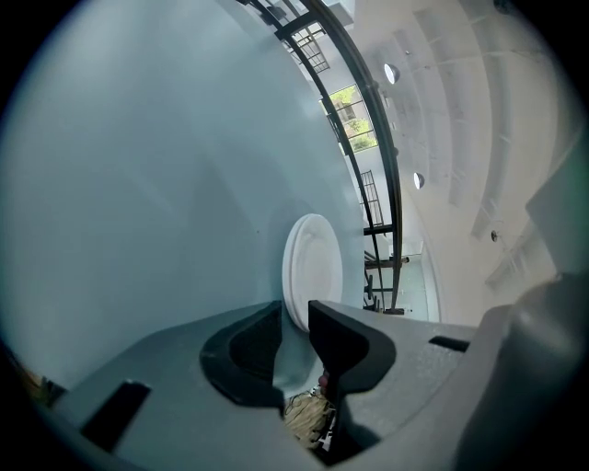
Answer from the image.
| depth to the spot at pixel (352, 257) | 0.44 m |
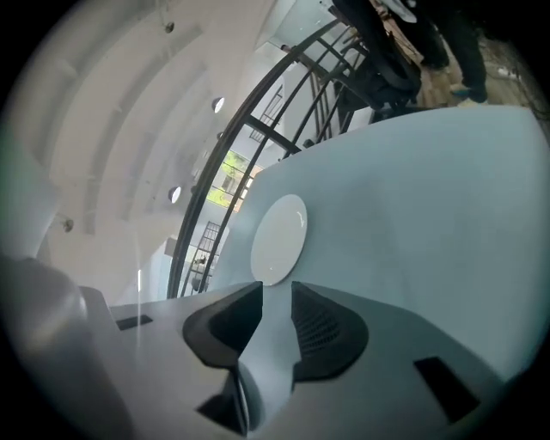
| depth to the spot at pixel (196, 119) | 4.09 m |
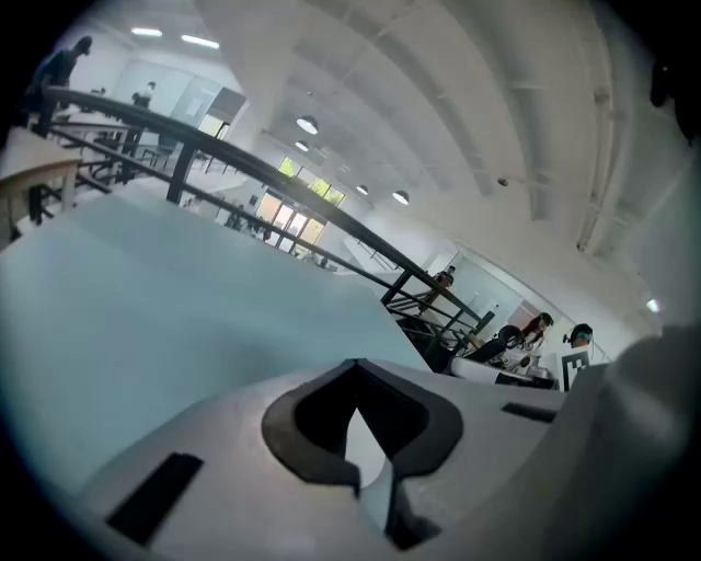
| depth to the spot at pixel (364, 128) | 4.03 m |
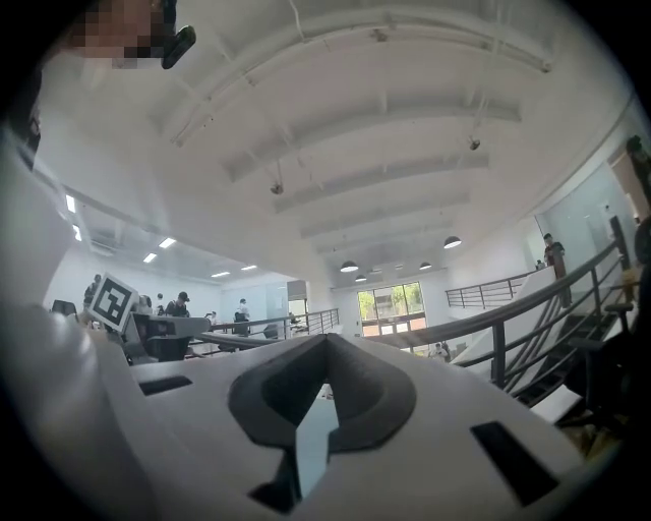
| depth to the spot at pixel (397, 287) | 7.23 m |
